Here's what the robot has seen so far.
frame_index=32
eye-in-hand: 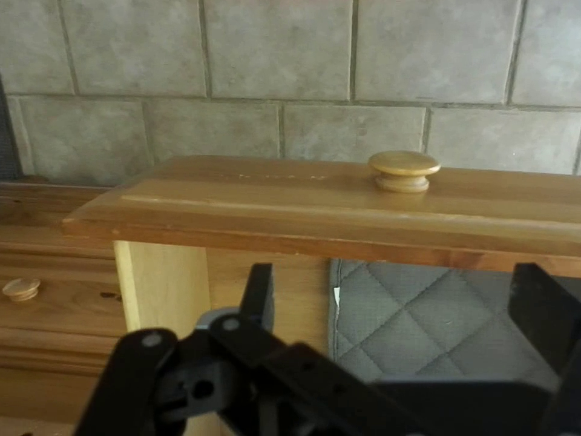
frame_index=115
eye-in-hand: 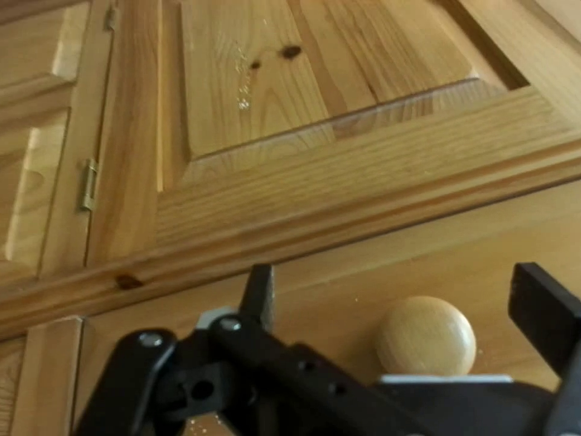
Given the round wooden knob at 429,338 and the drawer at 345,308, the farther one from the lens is the drawer.
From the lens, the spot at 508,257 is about 24 cm away.
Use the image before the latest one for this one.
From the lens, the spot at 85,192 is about 102 cm away.
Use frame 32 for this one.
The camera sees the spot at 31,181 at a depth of 111 cm.
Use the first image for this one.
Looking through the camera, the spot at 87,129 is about 105 cm away.
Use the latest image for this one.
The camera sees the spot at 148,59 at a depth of 44 cm.
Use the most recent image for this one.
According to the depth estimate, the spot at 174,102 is 39 cm from the camera.
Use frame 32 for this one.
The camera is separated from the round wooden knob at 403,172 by 26 cm.
